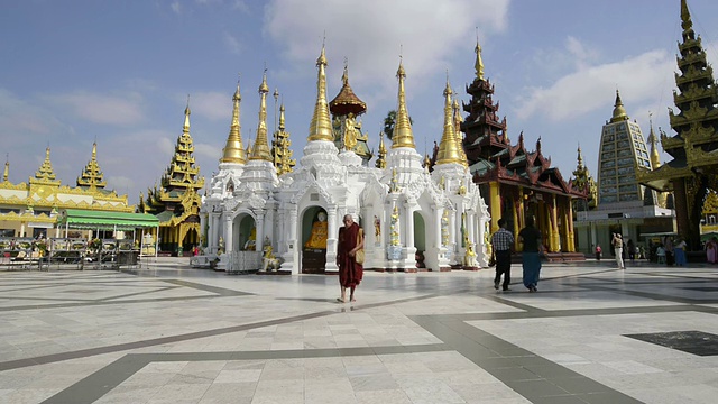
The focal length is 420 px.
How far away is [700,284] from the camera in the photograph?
38.0ft

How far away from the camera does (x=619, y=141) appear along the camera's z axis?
49.5 meters

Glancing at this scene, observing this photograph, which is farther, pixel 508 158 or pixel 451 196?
pixel 508 158

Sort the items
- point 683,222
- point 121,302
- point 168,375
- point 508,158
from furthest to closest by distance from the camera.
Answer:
point 508,158
point 683,222
point 121,302
point 168,375

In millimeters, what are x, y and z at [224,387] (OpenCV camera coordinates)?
(-1014, 1405, 3166)

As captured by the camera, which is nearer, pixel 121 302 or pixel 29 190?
pixel 121 302

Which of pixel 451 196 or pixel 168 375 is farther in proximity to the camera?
pixel 451 196

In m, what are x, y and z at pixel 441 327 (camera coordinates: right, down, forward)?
(1.10, 1.66, 5.56)

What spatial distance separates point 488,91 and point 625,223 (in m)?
21.4

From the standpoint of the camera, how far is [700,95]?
30078 millimetres

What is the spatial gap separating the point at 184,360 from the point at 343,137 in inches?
912

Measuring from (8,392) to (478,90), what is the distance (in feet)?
125

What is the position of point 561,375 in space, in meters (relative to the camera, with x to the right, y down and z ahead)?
(1.64, 1.41, 3.39)

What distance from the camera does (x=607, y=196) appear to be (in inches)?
1921

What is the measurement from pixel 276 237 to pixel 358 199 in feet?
14.6

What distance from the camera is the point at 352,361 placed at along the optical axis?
3885mm

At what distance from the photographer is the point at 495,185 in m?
28.2

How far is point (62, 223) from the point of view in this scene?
21641 millimetres

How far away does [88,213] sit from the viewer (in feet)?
69.6

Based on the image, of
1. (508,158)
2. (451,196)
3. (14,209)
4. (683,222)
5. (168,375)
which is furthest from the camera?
(14,209)

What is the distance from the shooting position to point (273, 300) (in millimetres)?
8625

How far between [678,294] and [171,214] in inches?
1912

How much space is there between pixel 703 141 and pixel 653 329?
30673mm
